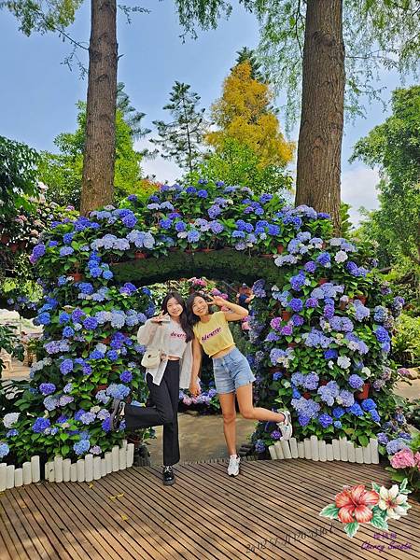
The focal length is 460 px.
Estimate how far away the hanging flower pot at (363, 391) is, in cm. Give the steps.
Opposite edges: (369, 383), (359, 399)
Physical size ≈ 15.7 cm
Size in pixels = √((369 - 359)² + (399 - 383)²) = 19 px
Distance = focal length · physical size / size in pixels = 460 · 15.7 / 19 = 380.1 cm
